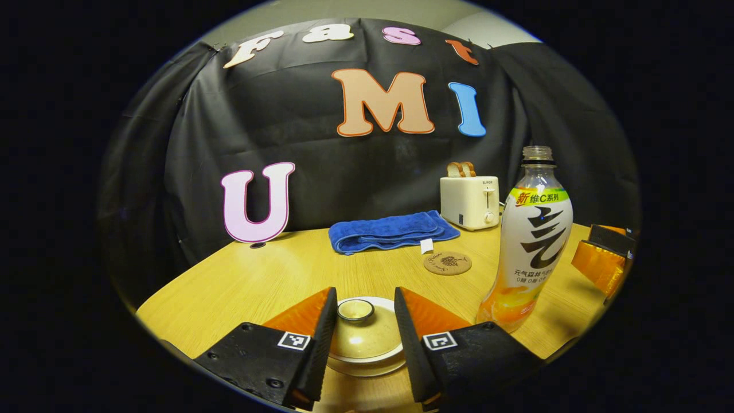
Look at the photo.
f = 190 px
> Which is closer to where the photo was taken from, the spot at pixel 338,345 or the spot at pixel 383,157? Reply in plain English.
Between the spot at pixel 338,345 and the spot at pixel 383,157, the one more in the foreground is the spot at pixel 338,345.
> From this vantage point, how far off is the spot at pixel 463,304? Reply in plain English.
The spot at pixel 463,304 lies at roughly 174 mm from the camera.
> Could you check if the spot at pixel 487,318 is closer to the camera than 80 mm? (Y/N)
N
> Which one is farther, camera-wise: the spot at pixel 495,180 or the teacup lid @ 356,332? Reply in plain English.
Measured from the camera, the farther of the spot at pixel 495,180 and the teacup lid @ 356,332 is the spot at pixel 495,180.
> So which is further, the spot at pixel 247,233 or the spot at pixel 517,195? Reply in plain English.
Of the pair the spot at pixel 247,233 and the spot at pixel 517,195, the one farther out is the spot at pixel 247,233.
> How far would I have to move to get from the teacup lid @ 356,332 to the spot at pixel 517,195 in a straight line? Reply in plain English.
The Euclidean distance from the teacup lid @ 356,332 to the spot at pixel 517,195 measures 150 mm.
